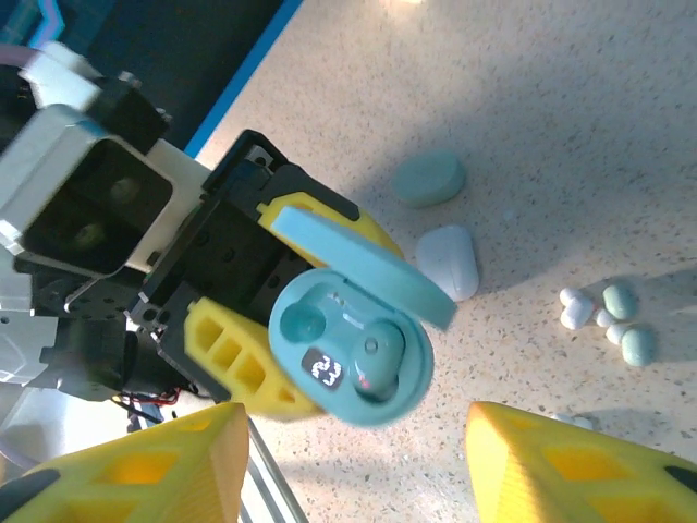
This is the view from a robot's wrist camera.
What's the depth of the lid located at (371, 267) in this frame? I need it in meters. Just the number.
0.100

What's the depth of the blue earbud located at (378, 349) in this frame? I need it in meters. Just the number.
0.123

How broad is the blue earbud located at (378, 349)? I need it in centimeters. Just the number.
1.4

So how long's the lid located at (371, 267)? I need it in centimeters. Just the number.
5.4

